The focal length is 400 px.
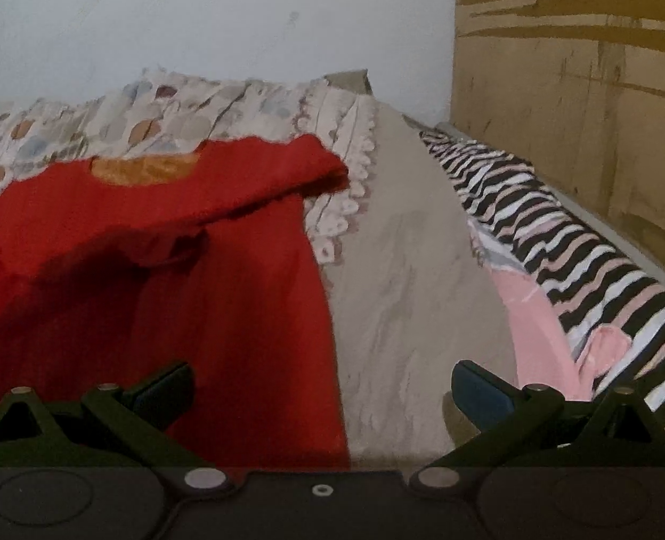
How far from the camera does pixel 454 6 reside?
1.24 meters

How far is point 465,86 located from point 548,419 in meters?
1.42

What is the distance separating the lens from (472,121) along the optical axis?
1230mm

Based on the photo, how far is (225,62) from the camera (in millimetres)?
1331

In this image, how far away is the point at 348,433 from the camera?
16.2 centimetres

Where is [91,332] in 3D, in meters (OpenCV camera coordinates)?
(-0.137, 0.036, 0.196)

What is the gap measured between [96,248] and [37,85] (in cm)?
173.7

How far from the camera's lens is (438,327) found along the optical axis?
22.8cm

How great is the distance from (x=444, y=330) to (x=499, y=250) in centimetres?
20.3

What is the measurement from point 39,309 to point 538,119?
1005mm

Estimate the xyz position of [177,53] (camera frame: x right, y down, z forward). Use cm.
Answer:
(-59.6, -84.0, 129.5)

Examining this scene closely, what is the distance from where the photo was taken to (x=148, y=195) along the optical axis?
387 mm

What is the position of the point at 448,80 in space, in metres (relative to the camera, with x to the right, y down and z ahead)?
(0.460, -0.744, 1.390)

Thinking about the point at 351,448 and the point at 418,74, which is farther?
the point at 418,74

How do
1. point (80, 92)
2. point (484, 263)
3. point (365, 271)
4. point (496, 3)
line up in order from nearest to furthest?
1. point (365, 271)
2. point (484, 263)
3. point (496, 3)
4. point (80, 92)

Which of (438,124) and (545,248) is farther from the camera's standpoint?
(438,124)

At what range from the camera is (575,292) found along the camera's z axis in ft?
1.04

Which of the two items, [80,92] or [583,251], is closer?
[583,251]

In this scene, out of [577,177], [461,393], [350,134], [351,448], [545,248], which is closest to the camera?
[461,393]

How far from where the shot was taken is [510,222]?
1.517ft

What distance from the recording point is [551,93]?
75.0 cm

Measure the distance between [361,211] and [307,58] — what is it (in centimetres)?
121.9

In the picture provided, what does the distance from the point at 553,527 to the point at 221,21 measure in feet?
5.29
